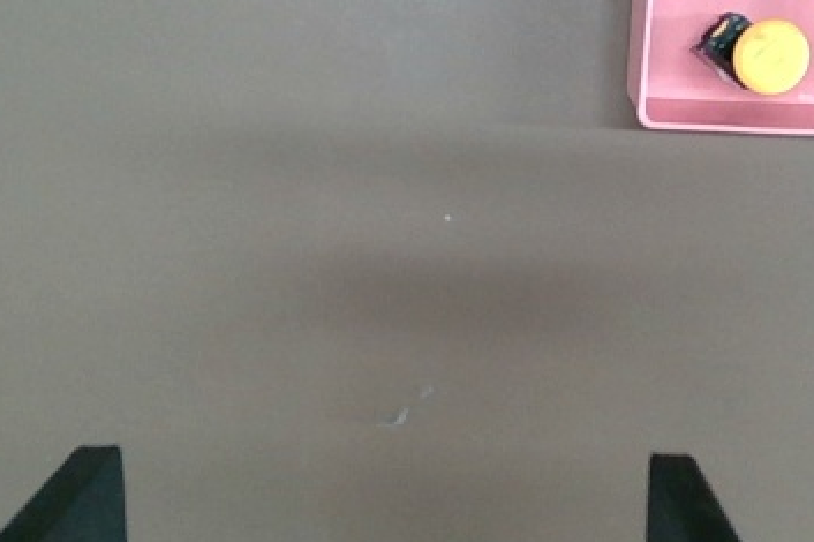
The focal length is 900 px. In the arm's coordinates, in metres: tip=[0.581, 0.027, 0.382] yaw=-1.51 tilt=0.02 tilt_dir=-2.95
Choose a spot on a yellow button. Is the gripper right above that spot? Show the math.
Yellow button: at (773, 54)
Spot straight below the gripper: (427, 165)
Error right in the image ≈ 0.179 m
Error up in the image ≈ 0.068 m
Image right, in the arm's axes = (cos(yaw), sin(yaw)) = (cos(-1.51), sin(-1.51)) = (0.061, -0.998)
Image up, in the arm's axes = (-sin(yaw), cos(yaw)) = (0.998, 0.061)
Move = error right × image right + error up × image up = 0.179 × (0.061, -0.998) + 0.068 × (0.998, 0.061) = (0.079, -0.174) m
Goal = tip + move = (0.581, 0.027) + (0.079, -0.174) = (0.660, -0.147) m
Length of the move = √(0.079² + (-0.174)²) = 0.191 m
Lined up (within 0.02 m)? 0.191 ≥ 0.02, so no
